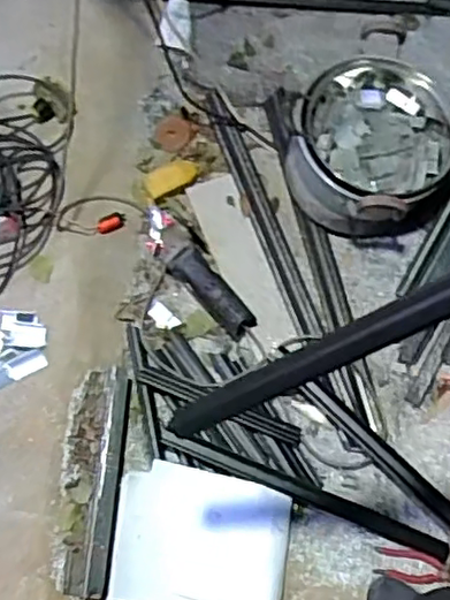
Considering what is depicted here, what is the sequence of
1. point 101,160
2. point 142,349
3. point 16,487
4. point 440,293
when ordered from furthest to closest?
point 101,160 → point 142,349 → point 16,487 → point 440,293

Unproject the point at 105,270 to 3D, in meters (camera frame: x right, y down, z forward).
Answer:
(-0.224, -0.055, 1.360)

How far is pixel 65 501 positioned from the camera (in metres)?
1.164

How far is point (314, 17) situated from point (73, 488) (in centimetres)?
109.2

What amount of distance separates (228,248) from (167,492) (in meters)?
0.472

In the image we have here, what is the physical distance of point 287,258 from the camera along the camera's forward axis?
1.394 meters

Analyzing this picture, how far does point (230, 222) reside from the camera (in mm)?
1409

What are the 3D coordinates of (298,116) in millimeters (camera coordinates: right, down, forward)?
(130, -322, 1338)

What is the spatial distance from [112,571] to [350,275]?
2.292 ft

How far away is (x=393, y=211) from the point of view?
4.105ft

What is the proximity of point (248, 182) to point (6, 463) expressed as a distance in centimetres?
70.6

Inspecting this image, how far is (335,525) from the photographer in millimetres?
1219

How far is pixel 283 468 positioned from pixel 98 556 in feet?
1.149

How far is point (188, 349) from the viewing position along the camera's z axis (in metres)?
1.308

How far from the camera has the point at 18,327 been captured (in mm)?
1258

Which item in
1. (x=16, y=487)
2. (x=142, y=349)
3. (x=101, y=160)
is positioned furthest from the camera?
(x=101, y=160)

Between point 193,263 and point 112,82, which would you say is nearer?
point 193,263

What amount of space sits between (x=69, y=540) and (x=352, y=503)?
0.484 meters

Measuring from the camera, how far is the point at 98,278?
134.5 cm

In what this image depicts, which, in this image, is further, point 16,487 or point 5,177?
point 5,177

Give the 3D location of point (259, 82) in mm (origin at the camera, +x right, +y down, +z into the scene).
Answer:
(69, -439, 1540)

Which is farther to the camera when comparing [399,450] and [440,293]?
[399,450]

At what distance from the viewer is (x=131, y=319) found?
4.349ft
